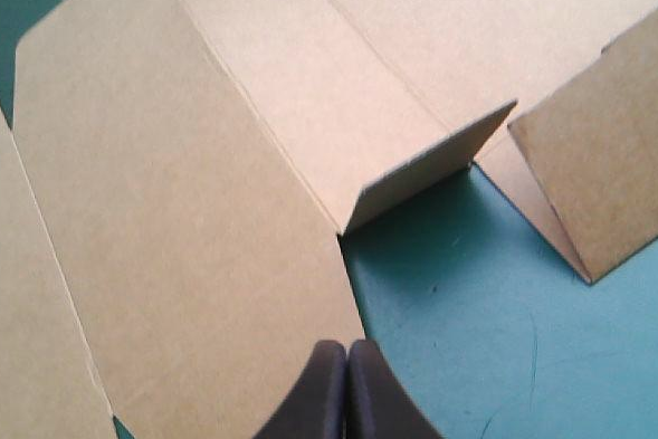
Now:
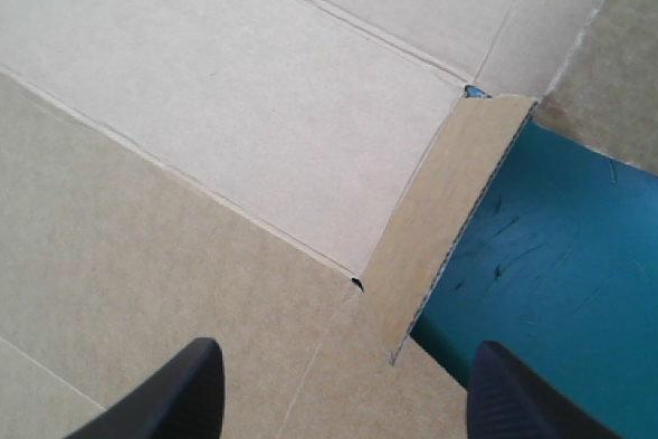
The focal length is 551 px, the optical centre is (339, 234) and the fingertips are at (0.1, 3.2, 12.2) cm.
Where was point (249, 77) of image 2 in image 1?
[345, 99]
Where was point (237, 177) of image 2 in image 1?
[301, 142]
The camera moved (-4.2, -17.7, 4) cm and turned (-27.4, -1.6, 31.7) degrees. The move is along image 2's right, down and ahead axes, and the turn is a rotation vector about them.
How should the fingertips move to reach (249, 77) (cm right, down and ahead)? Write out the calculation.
Same point in image 1: (345, 99)
Lens distortion: small
Corrected for the turn = (345, 99) rotated by (27.4, 1.6, -31.7) degrees = (186, -210)
Parallax in y = -210 - 77 = -287 px
Pixels from centre = -210 - 234 = -444 px
Depth = (focal length * move down - pixels from centre * move ahead) / parallax = (551 * (-17.7) - (-444) * 4) / (-287) = (-9752.7 - (-1776)) / (-287) = -7976.7 / (-287) = 27.8 cm
Right of the camera = (x - centre x) * depth / focal length = (249 - 339) * 27.8 / 551 = -4.5 cm
Down from the camera = (y - centre y) * depth / focal length = (77 - 234) * 27.8 / 551 = -7.9 cm
Offset = (right, down, depth) - fingertips = (-4.5, -7.9, 27.8) - (0.1, 3.2, 12.2) = (-4.6, -11.1, 15.6) cm
Would the fingertips close on that exact spot? no
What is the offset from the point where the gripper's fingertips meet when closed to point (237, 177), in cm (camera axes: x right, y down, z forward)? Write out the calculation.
Same point in image 1: (301, 142)
Lens distortion: small
Corrected for the turn = (301, 142) rotated by (27.4, 1.6, -31.7) degrees = (176, -121)
Parallax in y = -121 - 177 = -298 px
Pixels from centre = -121 - 234 = -355 px
Depth = (focal length * move down - pixels from centre * move ahead) / parallax = (551 * (-17.7) - (-355) * 4) / (-298) = (-9752.7 - (-1420)) / (-298) = -8332.7 / (-298) = 28.0 cm
Right of the camera = (x - centre x) * depth / focal length = (237 - 339) * 28.0 / 551 = -5.2 cm
Down from the camera = (y - centre y) * depth / focal length = (177 - 234) * 28.0 / 551 = -2.9 cm
Offset = (right, down, depth) - fingertips = (-5.2, -2.9, 28.0) - (0.1, 3.2, 12.2) = (-5.3, -6.1, 15.8) cm
Would the fingertips close on that exact spot? no
